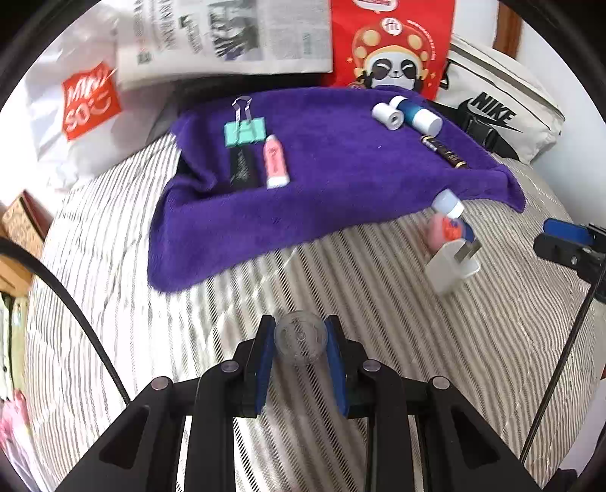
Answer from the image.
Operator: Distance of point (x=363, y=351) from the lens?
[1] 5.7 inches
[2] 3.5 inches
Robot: [2]
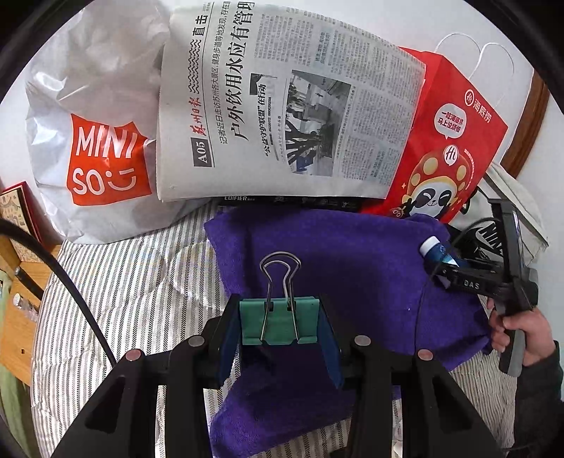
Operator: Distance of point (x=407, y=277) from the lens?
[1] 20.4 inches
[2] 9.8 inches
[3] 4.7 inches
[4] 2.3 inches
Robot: [2]
